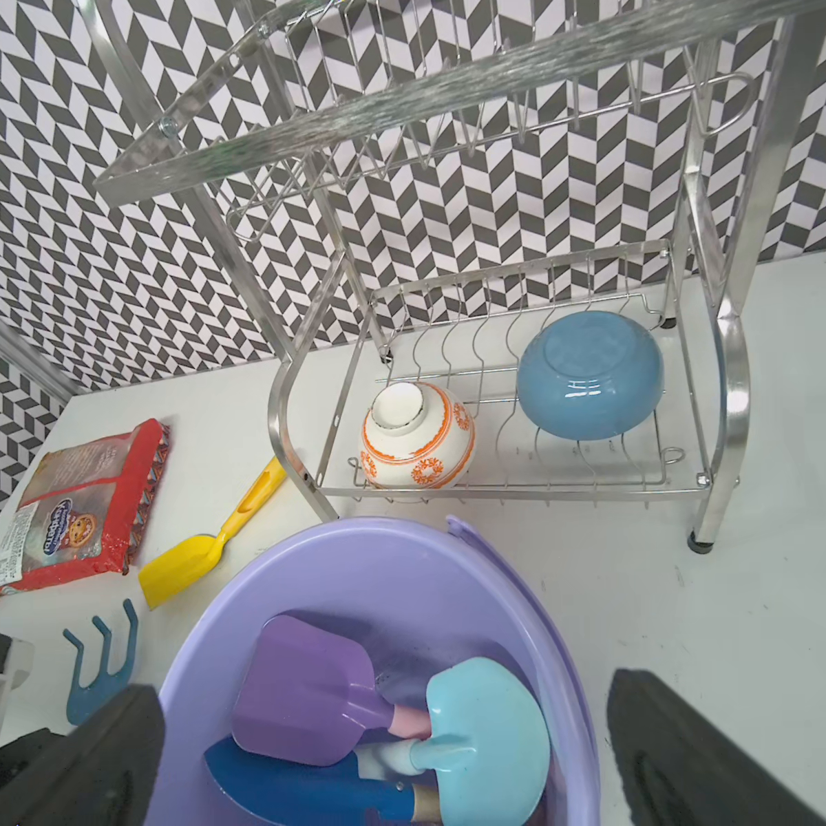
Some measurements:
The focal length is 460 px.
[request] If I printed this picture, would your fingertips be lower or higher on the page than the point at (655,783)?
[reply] In the picture, the fingertips appear higher than the point at (655,783).
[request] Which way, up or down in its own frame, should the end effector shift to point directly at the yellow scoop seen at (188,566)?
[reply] You'd move down.
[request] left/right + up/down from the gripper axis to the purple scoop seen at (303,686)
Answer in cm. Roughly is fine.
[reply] Shift 3 cm left and 17 cm down.
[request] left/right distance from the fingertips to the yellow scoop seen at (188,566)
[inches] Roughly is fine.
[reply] Probably 7 in left.
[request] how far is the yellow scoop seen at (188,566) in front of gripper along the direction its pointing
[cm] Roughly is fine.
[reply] Estimated 32 cm.
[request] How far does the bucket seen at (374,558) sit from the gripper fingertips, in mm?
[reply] About 183 mm straight-line.
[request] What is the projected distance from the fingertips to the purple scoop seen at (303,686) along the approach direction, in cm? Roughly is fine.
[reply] Around 13 cm forward.
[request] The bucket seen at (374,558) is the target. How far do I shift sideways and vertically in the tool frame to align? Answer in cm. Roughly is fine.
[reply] Shift 1 cm right and 10 cm down.
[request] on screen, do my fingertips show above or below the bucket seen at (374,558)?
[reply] In the picture, the fingertips are below the bucket seen at (374,558).
